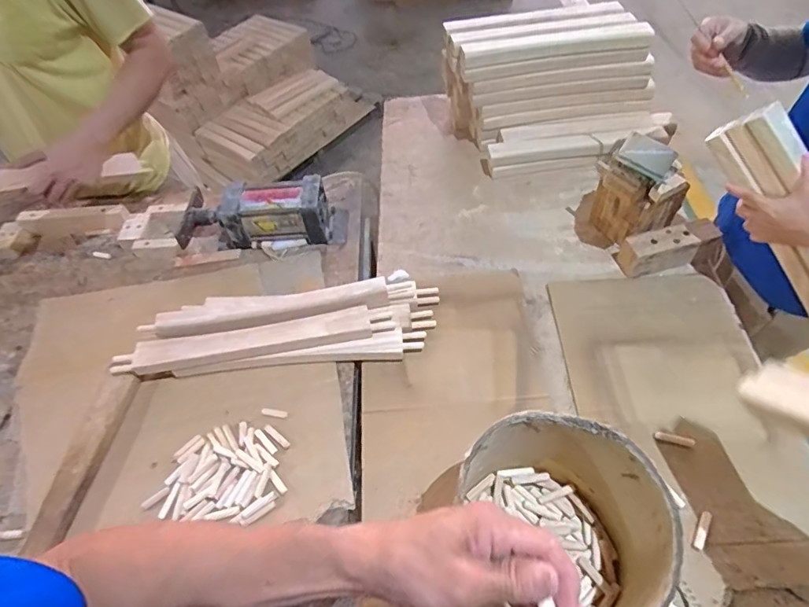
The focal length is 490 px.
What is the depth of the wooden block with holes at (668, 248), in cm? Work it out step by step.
Endpoints: (613, 256), (720, 238)
Physical size ≈ 19.0 cm
Size in the image = √((720 - 613)² + (256 - 238)²) = 109 px
Distance from the camera = focal length × physical size / size in the image = 490 × 19.0 / 109 = 85.4 cm
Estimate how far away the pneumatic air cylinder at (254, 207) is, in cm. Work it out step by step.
Endpoints: (182, 217), (333, 209)
Physical size ≈ 30.0 cm
Size in the image = √((333 - 182)² + (217 - 209)²) = 151 px
Distance from the camera = focal length × physical size / size in the image = 490 × 30.0 / 151 = 97.4 cm
